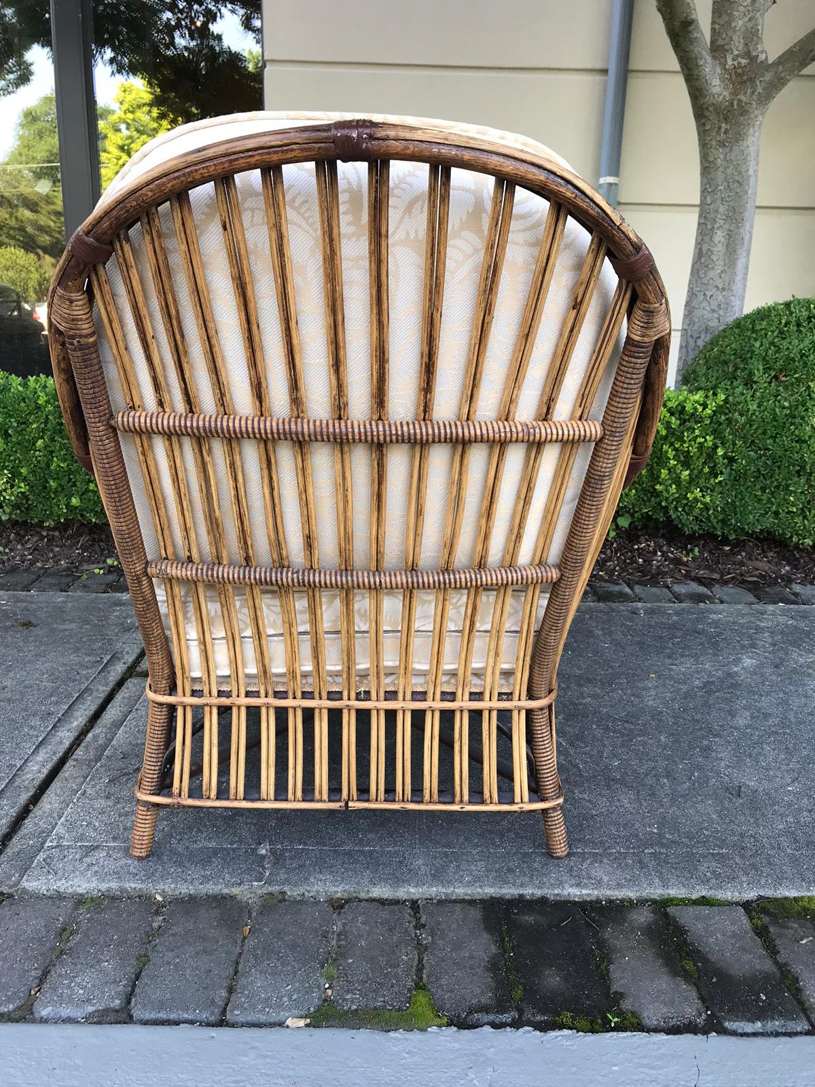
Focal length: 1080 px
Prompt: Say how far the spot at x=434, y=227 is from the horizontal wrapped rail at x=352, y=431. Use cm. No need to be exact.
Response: 26 centimetres

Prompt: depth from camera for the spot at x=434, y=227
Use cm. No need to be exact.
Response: 119 centimetres

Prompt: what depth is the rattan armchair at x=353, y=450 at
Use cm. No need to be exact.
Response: 134 centimetres

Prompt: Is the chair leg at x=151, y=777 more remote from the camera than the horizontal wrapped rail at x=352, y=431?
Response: yes

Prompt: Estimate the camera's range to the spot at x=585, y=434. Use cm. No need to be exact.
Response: 134 centimetres

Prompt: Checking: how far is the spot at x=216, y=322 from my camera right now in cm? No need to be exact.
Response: 126 centimetres

